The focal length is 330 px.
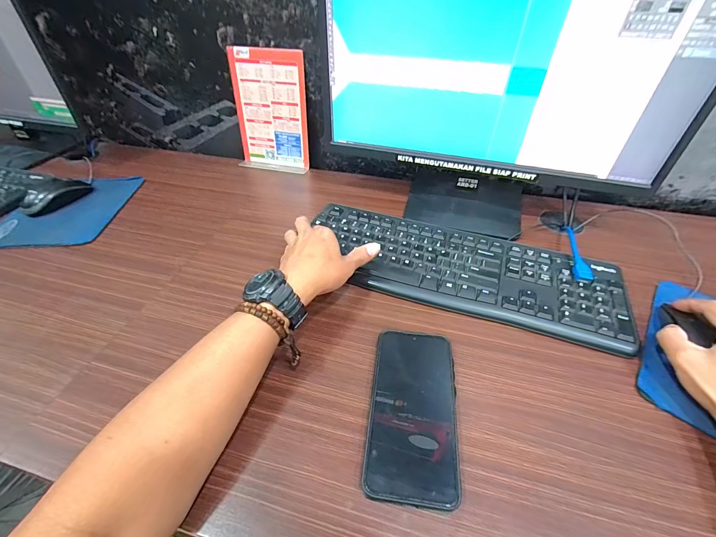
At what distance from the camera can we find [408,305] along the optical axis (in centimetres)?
41.7

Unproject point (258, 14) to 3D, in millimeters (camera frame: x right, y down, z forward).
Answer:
(-173, -439, 563)

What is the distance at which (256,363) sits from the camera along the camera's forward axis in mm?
287

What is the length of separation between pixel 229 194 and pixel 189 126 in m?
0.259

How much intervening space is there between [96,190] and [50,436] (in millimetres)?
466

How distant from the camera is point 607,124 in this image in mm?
433

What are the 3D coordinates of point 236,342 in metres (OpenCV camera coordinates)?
(-0.104, 0.064, 0.280)

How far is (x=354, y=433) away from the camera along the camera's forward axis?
304mm

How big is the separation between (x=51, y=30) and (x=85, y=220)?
1.576 ft

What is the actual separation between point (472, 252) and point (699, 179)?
450 mm

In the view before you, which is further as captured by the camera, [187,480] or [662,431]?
[662,431]

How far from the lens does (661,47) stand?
0.369 m

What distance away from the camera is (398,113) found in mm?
517

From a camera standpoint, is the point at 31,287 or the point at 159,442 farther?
the point at 31,287

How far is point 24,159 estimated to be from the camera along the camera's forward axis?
0.702 m

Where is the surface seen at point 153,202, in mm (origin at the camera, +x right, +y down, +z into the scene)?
(-376, -122, 600)

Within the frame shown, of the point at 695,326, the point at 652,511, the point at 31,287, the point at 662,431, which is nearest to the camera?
the point at 652,511

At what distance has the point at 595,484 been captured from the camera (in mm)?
276

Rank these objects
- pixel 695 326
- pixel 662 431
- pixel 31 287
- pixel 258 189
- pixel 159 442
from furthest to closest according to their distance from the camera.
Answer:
pixel 258 189, pixel 31 287, pixel 695 326, pixel 662 431, pixel 159 442

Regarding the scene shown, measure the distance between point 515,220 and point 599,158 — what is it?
0.451ft

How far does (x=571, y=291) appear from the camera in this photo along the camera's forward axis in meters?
0.405

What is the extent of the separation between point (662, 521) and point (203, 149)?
918mm
